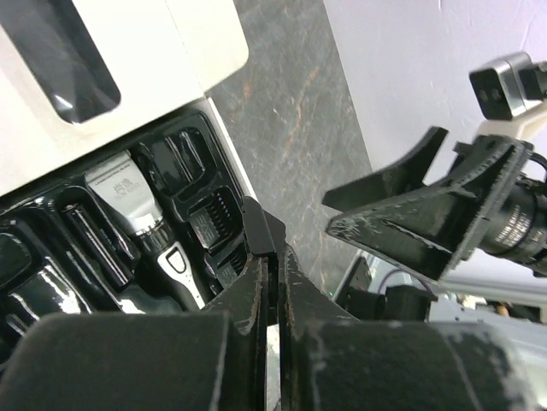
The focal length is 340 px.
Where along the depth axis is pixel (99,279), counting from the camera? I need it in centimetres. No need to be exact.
23 centimetres
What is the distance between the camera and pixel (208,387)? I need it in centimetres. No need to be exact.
3 centimetres
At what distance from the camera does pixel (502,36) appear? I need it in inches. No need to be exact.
20 inches
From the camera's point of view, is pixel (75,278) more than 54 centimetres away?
nope
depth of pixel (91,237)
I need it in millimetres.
224 millimetres
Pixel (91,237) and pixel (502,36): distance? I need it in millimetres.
615 millimetres
